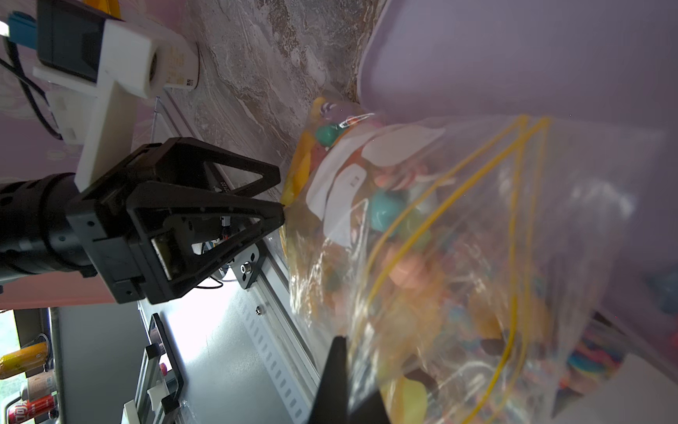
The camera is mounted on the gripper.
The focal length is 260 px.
Based on this photo, what's the distance between point (322, 212) and point (273, 161)? [centimetres] Round it. Reply in plain English. Around 16 centimetres, point to point.
Which is closer to the camera if you compare point (538, 44) and point (175, 99)? Reply in plain English. Point (538, 44), it seems.
How far is point (336, 185) from where the picture was taken? [centimetres] Round it. Reply in plain English. Somewhere near 14 centimetres.
I'd like the distance from the camera to point (436, 45). [centimetres] Round it. Reply in plain English. It's 16 centimetres away.
What distance separates point (157, 258) from the camera? [centimetres] Round it. Reply in plain English. Roughly 15 centimetres.
